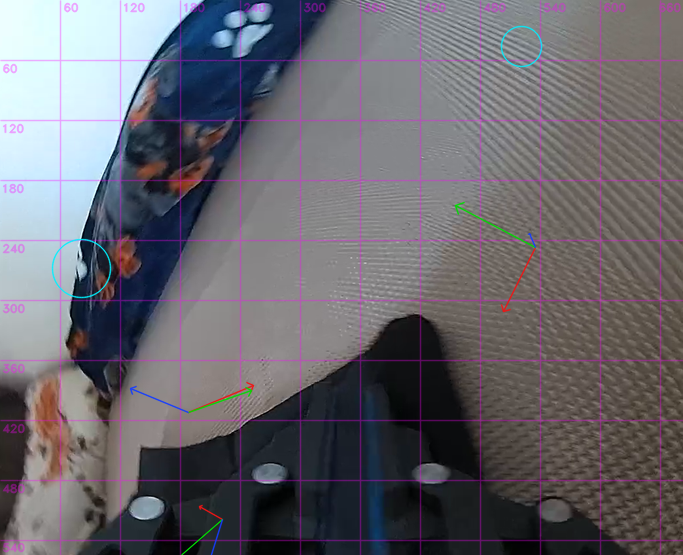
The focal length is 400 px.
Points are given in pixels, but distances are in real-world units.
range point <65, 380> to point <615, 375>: 113.1cm
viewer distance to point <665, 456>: 6.2cm
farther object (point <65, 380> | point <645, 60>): point <65, 380>
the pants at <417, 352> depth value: 12.9cm
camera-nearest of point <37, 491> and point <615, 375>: point <615, 375>
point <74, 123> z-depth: 51.1cm
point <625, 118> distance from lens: 9.4cm
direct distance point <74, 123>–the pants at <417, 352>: 65.6cm
